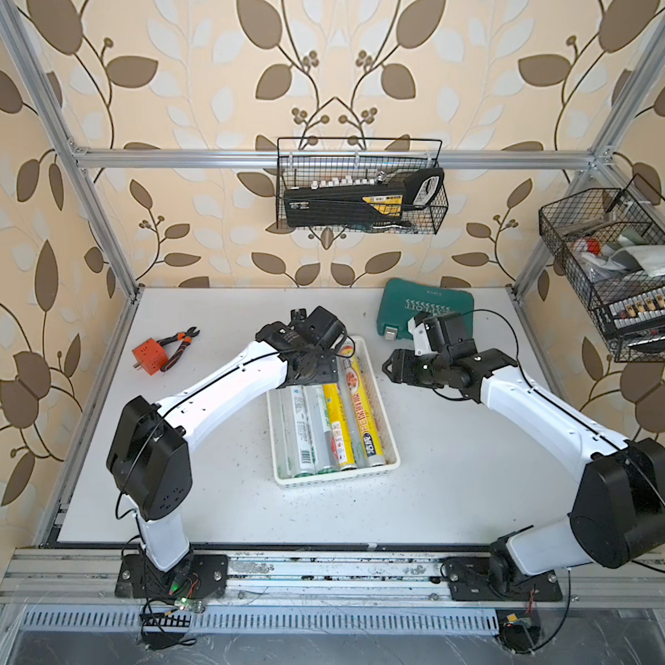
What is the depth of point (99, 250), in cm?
111.0
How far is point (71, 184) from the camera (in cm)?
96.8
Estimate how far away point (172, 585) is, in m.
0.657
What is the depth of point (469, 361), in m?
0.629
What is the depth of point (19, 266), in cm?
79.1
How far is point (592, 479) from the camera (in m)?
0.437
